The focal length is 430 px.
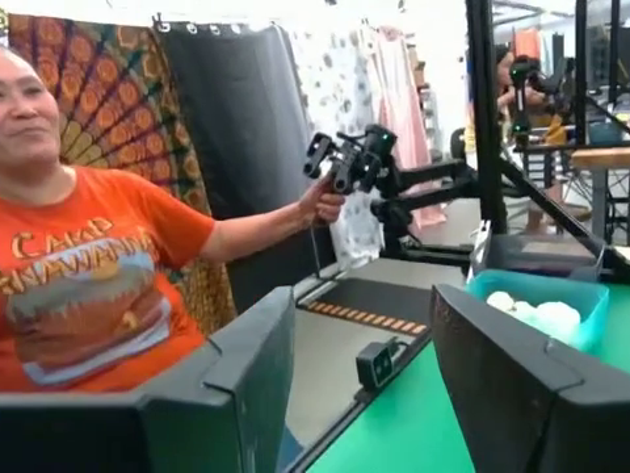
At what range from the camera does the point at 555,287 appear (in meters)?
0.662

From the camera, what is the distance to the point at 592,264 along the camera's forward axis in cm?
72.0

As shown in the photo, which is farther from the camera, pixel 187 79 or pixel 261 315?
pixel 187 79

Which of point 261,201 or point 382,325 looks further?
point 261,201

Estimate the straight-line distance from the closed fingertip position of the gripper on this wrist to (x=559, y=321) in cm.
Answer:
56.7

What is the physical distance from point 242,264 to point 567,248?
6.953 feet

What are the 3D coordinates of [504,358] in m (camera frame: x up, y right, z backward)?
(-0.020, 0.031, -0.071)

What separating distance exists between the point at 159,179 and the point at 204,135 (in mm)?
472

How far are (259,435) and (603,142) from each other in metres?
2.558

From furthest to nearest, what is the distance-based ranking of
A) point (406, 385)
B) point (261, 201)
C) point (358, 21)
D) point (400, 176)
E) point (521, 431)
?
point (358, 21) > point (261, 201) > point (400, 176) > point (406, 385) > point (521, 431)

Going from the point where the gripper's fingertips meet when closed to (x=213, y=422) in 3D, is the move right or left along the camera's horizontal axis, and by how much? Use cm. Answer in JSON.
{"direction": "left", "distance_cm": 2.3}

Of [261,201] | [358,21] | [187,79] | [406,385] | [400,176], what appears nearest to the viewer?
[406,385]

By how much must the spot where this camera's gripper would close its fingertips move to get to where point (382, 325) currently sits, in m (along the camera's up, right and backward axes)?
(-0.479, 0.370, -2.299)

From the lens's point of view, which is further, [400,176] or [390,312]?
[390,312]

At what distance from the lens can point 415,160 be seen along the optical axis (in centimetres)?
396.4

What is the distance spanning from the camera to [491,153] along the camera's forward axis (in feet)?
2.712

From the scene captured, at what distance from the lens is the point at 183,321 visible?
2.592ft

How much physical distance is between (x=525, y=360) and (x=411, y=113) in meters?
4.091

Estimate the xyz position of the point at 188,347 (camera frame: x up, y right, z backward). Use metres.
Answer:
(-0.200, -0.228, -0.770)

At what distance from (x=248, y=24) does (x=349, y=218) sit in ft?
5.140

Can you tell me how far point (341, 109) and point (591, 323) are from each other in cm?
305.6

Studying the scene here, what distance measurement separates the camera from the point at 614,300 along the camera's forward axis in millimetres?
688

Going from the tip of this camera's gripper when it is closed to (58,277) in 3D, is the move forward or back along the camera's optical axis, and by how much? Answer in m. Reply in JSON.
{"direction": "forward", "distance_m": 0.522}

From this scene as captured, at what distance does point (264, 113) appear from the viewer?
2770 millimetres

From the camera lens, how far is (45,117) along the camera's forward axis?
682 millimetres

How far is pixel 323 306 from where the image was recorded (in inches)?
109.15

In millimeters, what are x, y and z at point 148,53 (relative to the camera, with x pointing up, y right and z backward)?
(872, -790, -2024)
